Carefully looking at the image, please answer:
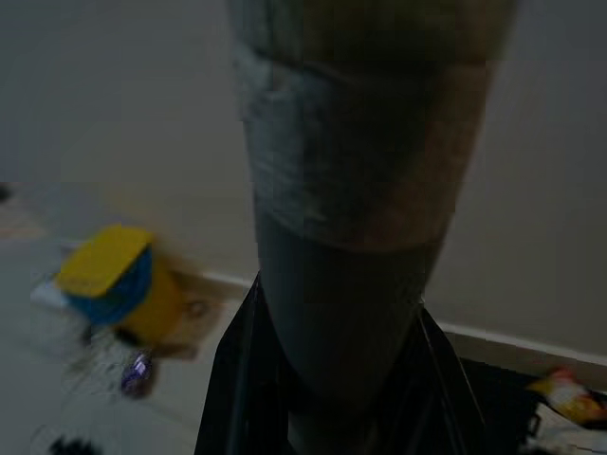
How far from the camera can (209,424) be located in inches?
2.34

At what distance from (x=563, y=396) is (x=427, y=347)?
86.3cm

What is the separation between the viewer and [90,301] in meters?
0.905

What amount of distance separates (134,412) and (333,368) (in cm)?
103.0

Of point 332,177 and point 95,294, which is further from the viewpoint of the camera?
point 95,294

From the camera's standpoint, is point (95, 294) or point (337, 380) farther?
point (95, 294)

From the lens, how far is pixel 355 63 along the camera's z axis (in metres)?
0.046

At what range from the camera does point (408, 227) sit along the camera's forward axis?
0.187 feet

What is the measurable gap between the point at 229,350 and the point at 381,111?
0.047 m

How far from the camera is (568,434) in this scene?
27.56 inches

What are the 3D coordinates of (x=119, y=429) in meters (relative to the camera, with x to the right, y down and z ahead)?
(-0.432, 0.473, 0.885)

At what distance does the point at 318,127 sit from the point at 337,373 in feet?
0.136

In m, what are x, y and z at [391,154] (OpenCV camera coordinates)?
(0.011, -0.009, 0.051)

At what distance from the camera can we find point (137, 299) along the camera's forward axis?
0.945 m

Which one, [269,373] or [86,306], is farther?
[86,306]

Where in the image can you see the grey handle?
(351,237)

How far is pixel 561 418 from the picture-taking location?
723 mm

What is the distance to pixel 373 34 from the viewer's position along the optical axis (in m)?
0.044
